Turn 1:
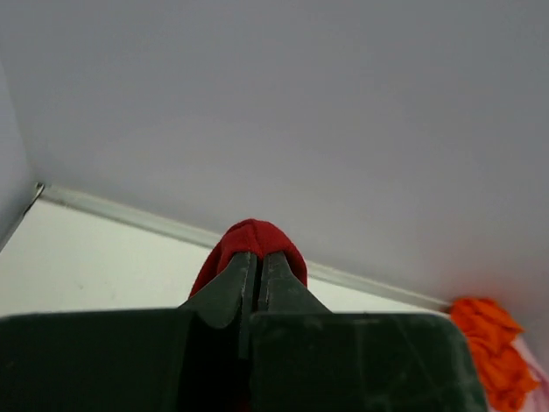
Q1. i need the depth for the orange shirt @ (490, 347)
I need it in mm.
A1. around 711 mm

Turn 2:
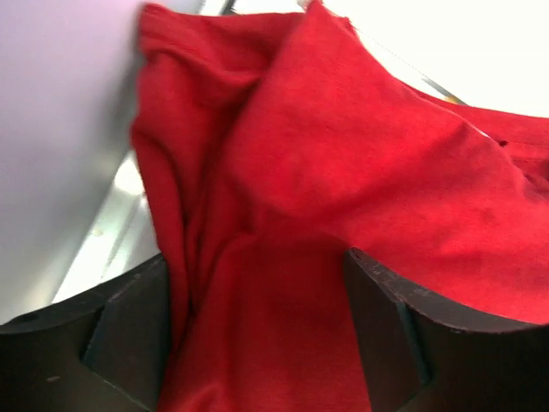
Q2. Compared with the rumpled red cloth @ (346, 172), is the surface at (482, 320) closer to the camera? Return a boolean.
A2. true

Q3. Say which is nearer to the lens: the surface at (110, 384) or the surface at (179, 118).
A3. the surface at (110, 384)

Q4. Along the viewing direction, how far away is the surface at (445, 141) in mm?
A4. around 150 mm

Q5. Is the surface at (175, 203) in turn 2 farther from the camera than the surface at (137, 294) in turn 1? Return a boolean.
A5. false

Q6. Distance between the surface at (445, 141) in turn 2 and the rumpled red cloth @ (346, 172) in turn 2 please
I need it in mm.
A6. around 50 mm

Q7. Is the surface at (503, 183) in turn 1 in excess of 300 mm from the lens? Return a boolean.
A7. true

